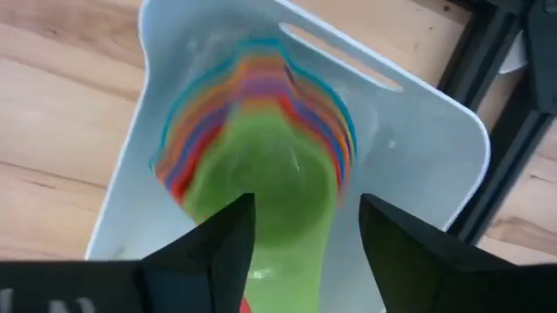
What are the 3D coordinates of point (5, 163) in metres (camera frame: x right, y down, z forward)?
(-0.168, 0.003, 0.171)

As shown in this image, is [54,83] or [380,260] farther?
[54,83]

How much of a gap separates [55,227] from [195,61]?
5.69 inches

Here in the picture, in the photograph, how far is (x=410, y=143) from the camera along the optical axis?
0.17 metres

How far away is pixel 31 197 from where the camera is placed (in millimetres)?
178

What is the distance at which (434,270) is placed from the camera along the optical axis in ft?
0.20

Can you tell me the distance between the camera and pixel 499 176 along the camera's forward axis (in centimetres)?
16.7

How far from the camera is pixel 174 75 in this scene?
166 mm

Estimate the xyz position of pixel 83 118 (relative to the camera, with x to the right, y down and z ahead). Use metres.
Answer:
(-0.121, -0.024, 0.170)

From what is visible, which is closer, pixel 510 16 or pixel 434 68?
pixel 510 16

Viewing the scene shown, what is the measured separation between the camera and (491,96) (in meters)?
0.17

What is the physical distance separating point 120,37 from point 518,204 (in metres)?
0.29

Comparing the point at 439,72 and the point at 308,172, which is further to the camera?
the point at 439,72

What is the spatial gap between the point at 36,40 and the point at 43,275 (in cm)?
18.1

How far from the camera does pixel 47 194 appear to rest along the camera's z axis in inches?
7.06

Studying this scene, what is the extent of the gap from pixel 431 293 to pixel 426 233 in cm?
1.5

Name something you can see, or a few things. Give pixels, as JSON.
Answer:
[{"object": "measuring cups", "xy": [262, 104]}, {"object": "white basket", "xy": [435, 114]}]

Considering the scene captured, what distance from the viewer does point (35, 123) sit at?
16.7 cm
